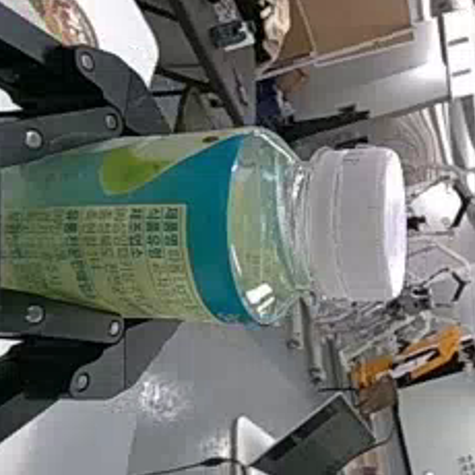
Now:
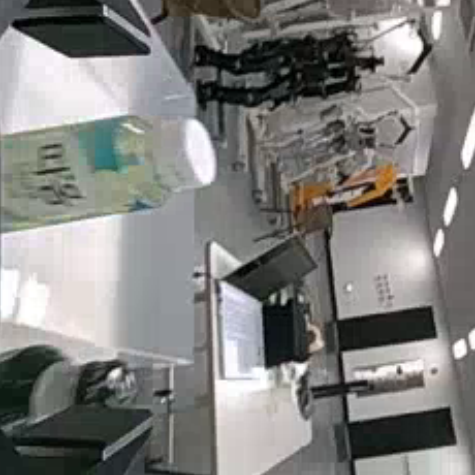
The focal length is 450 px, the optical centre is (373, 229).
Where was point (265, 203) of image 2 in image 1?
[324, 382]
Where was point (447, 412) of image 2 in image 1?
out of view
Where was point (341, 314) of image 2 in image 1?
out of view
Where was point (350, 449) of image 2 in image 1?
out of view
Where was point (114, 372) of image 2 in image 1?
out of view
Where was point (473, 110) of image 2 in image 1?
out of view
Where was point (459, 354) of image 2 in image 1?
out of view
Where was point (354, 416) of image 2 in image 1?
out of view
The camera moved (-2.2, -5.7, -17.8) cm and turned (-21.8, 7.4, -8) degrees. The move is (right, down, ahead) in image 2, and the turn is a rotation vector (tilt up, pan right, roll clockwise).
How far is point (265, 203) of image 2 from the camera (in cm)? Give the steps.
Match in image 1: (324, 382)
Lens distortion: small
With the camera's turn undone = (324, 382) rotated by (21.8, -7.4, 8) degrees = (259, 195)
Parallax in y = 195 - 203 = -8 px, too small to triangulate
Estimated depth ≈ 469.2 cm
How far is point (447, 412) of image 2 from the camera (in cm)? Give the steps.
Match in image 1: out of view, so can't triangulate
Estimated depth ≈ 784.9 cm
